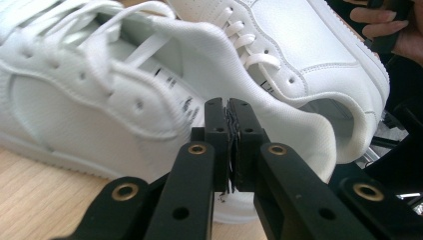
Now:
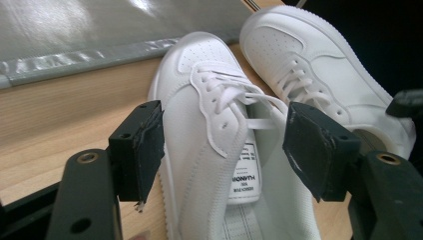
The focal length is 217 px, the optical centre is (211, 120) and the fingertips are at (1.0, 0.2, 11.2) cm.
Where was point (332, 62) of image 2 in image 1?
[281, 4]
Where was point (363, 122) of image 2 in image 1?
[324, 90]
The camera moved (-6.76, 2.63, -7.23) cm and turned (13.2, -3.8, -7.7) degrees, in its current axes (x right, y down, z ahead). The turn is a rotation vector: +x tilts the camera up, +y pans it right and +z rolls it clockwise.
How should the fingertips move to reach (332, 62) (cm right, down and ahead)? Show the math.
In image 1: (281, 4)
Lens distortion: small
Without the rotation = (281, 4) rotated by (-13.2, 3.8, 7.7) degrees = (302, 70)
Parallax in x = 302 - 332 = -30 px
Pixels from centre = 302 - 211 = 91 px
Depth = (focal length * move right - pixels from centre * move ahead) / parallax = (217 * (-6.76) - 91 * (-7.23)) / (-30) = (-1466.92 - (-657.93)) / (-30) = -808.99 / (-30) = 27.0 cm
Right of the camera = (x - centre x) * depth / focal length = (332 - 211) * 27.0 / 217 = 15.1 cm
Down from the camera = (y - centre y) * depth / focal length = (62 - 120) * 27.0 / 217 = -7.2 cm
Offset = (right, down, depth) - fingertips = (15.1, -7.2, 27.0) - (1.0, 0.2, 11.2) = (14.1, -7.4, 15.8) cm
If I closed now, would that point be between the fingertips? no
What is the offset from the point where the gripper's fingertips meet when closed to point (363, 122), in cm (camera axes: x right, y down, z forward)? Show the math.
In image 1: (324, 90)
Lens distortion: small
Without the rotation = (324, 90) rotated by (-13.2, 3.8, 7.7) degrees = (343, 157)
Parallax in y = 157 - 122 = 35 px
Pixels from centre = 157 - 120 = 37 px
Depth = (focal length * move down - pixels from centre * move ahead) / parallax = (217 * 2.63 - 37 * (-7.23)) / 35 = (570.71 - (-267.51)) / 35 = 838.22 / 35 = 23.9 cm
Right of the camera ≈ 16.9 cm
Down from the camera ≈ 0.3 cm
Offset = (right, down, depth) - fingertips = (16.9, 0.3, 23.9) - (1.0, 0.2, 11.2) = (15.9, 0.1, 12.7) cm
If I closed now, would that point be between the fingertips? no
